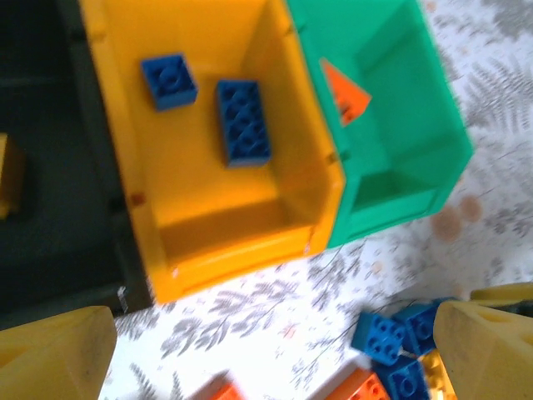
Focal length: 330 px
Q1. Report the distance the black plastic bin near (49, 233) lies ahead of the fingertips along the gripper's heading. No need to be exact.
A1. About 106 mm along the axis.

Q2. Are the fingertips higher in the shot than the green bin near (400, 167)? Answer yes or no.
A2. No.

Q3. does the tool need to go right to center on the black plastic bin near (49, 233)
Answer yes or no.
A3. No.

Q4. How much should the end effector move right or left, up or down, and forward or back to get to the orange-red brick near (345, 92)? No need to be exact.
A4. It's 60 mm right, 36 mm up and 211 mm forward.

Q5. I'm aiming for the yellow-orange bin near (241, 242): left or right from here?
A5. The answer is left.

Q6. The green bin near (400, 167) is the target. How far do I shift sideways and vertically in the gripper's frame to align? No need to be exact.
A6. The alignment correction needed for the green bin near (400, 167) in the end effector's frame is 119 mm right and 31 mm down.

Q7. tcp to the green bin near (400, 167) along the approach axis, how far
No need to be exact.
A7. The green bin near (400, 167): 214 mm.

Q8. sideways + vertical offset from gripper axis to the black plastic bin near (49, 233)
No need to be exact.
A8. The in-plane displacement from the gripper axis to the black plastic bin near (49, 233) amounts to 143 mm left and 37 mm down.

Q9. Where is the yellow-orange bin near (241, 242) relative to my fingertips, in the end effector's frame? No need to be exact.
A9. Measured from the fingertips in the gripper's own frame, the yellow-orange bin near (241, 242) lies 20 mm left, 43 mm down and 106 mm forward.

